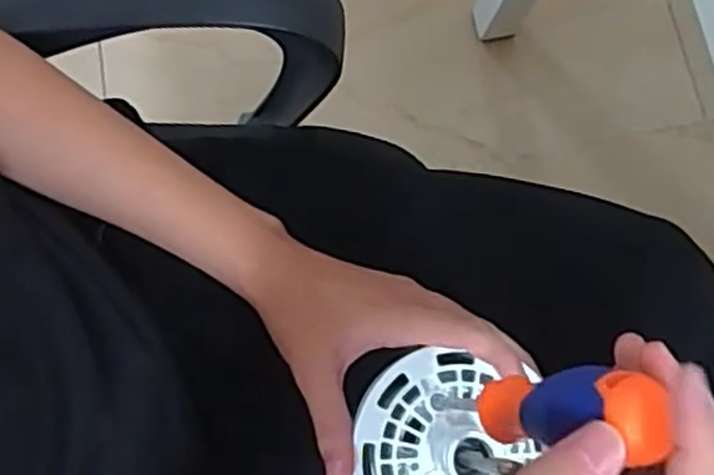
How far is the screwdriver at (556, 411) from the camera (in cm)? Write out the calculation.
Edges: (442, 399), (674, 444)
Real size parallel to the image plane ≈ 10.1 cm
Apparent size = sqrt((674 - 442)^2 + (444 - 399)^2) = 236 px
Focal length ≈ 790 px
Depth = focal length * real size / apparent size = 790 * 10.1 / 236 = 33.8 cm
